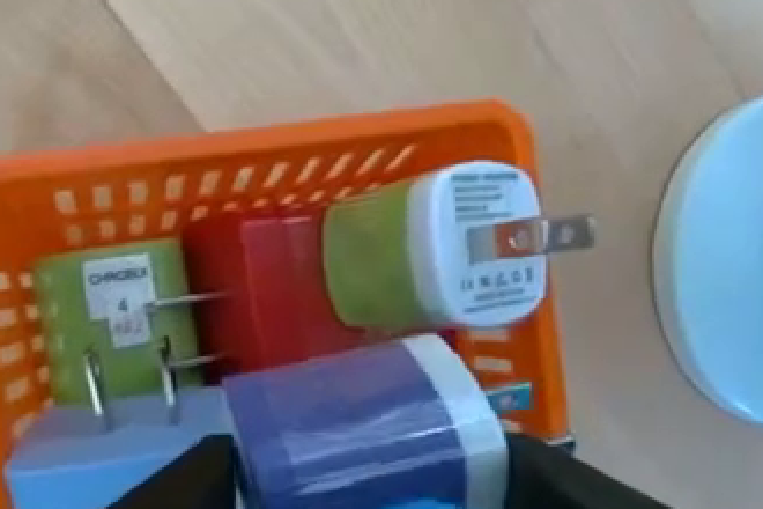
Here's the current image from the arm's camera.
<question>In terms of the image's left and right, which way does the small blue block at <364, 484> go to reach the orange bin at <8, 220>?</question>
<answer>Left.</answer>
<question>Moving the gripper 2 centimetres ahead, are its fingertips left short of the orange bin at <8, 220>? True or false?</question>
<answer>True.</answer>
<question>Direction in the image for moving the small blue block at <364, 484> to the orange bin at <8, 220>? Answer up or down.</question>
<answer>Up.</answer>
